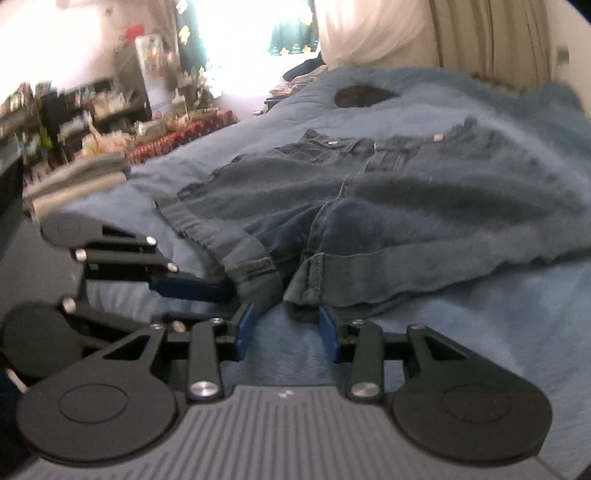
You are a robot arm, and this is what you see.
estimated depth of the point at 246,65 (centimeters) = 217.0
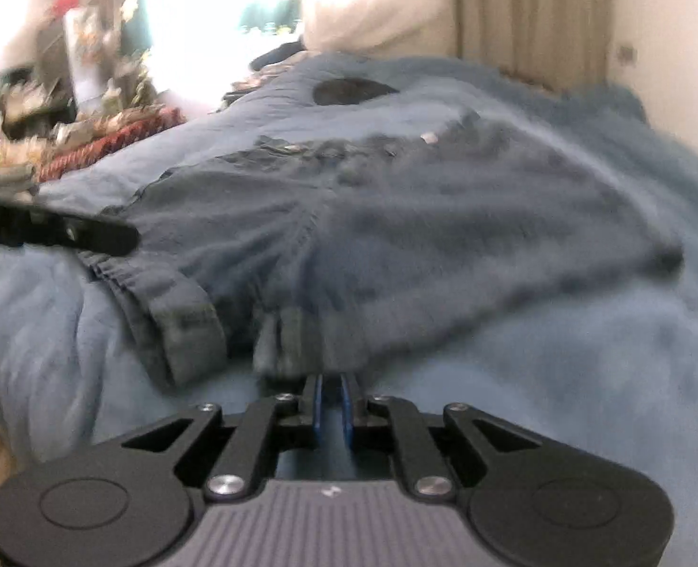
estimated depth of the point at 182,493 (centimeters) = 5.0
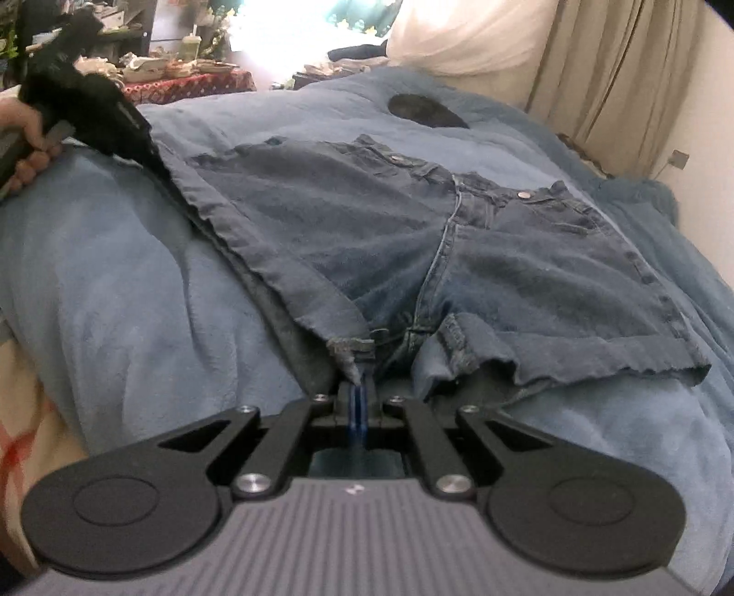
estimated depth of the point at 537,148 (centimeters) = 107.6
